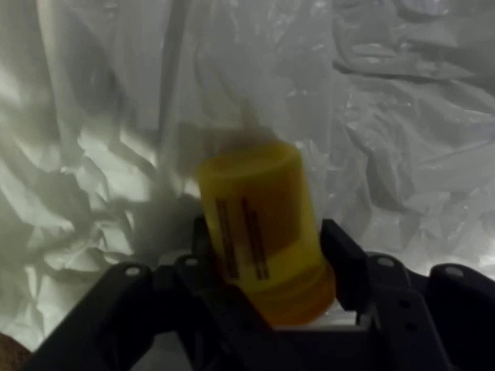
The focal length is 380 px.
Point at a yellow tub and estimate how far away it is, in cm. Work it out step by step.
Pixel: (262, 218)
Edges: (213, 249), (315, 222)
Size in the image = √((315 - 213)² + (249 - 222)²) = 106 px
True size ≈ 3.6 cm
Distance = focal length × true size / size in the image = 380 × 3.6 / 106 = 12.9 cm
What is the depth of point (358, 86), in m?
0.148
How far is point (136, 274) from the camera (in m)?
0.114
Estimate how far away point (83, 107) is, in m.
0.136
